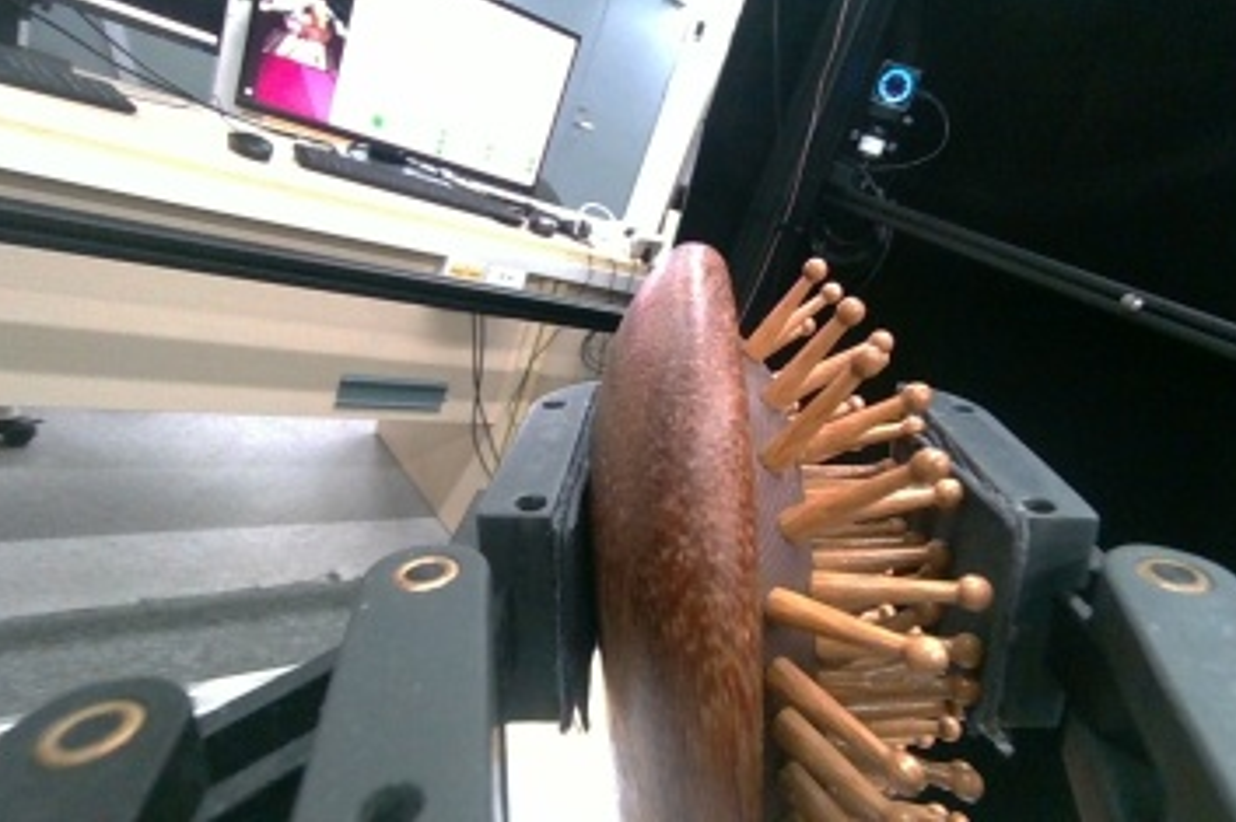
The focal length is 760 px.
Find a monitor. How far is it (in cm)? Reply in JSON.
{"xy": [418, 68], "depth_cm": 149.6}
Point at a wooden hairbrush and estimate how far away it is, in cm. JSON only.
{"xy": [789, 683], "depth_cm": 8.1}
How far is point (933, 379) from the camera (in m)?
1.339
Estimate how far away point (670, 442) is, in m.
0.077
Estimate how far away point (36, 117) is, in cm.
99.1
